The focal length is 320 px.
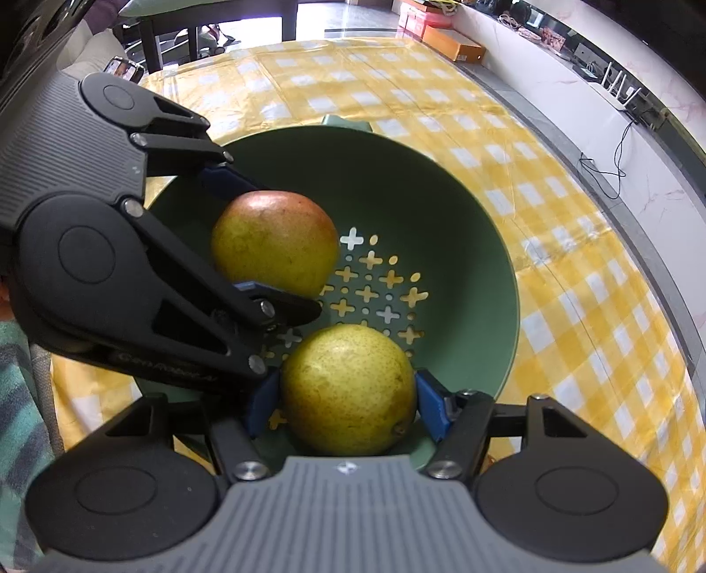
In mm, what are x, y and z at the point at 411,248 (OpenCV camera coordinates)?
(44, -33, 227)

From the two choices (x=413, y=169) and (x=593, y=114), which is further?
(x=593, y=114)

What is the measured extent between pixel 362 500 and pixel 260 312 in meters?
0.09

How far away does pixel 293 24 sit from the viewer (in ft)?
1.96

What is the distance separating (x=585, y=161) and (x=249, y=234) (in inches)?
63.93

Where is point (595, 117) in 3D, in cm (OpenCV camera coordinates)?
(112.1, -81.0, 100.9)

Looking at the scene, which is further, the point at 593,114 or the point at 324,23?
the point at 324,23

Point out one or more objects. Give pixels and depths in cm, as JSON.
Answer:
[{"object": "yellow-green pear", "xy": [348, 388], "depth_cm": 11.7}]

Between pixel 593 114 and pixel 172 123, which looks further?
pixel 593 114

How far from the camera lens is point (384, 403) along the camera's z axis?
11.7cm

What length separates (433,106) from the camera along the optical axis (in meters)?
0.37

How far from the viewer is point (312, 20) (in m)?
1.54

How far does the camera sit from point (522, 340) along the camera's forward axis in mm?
236

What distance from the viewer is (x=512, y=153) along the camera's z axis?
347 millimetres

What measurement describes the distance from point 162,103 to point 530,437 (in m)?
0.20

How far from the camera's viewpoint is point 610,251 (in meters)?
0.30

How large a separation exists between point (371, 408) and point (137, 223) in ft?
0.33

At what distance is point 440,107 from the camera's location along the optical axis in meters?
0.37
